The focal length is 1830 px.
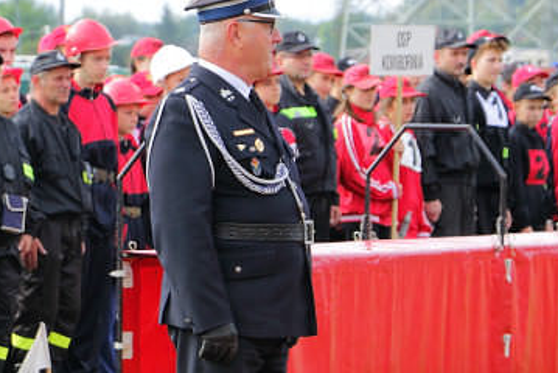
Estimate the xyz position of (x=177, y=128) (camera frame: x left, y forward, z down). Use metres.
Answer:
(0.38, 6.96, -0.22)

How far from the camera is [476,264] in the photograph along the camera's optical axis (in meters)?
11.7

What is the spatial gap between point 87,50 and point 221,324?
8.08 metres

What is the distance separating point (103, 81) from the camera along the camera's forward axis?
14767 mm

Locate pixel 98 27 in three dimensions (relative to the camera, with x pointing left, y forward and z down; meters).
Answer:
(1.46, 14.89, -1.29)

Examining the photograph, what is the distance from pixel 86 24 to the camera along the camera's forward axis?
1479 centimetres

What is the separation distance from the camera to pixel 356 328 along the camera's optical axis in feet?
35.7

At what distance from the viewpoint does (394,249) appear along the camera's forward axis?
11.2 metres

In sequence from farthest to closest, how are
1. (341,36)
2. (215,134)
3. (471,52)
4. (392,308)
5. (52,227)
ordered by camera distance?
(341,36) → (471,52) → (52,227) → (392,308) → (215,134)

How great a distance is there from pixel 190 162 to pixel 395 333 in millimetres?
4469

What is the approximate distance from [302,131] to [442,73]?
2.19m

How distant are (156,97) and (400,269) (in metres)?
4.68

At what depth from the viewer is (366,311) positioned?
430 inches

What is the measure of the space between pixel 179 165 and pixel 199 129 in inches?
6.2

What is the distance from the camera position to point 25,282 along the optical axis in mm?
13937

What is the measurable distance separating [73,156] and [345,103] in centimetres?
252

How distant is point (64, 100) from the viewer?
13979mm

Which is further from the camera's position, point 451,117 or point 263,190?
point 451,117

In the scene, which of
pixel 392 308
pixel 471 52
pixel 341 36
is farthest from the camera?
pixel 341 36

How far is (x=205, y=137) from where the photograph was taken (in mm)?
6968

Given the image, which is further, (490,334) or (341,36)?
(341,36)

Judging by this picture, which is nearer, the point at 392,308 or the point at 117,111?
the point at 392,308

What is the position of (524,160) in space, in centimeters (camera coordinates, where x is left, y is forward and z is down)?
(-221, 1669, -23)
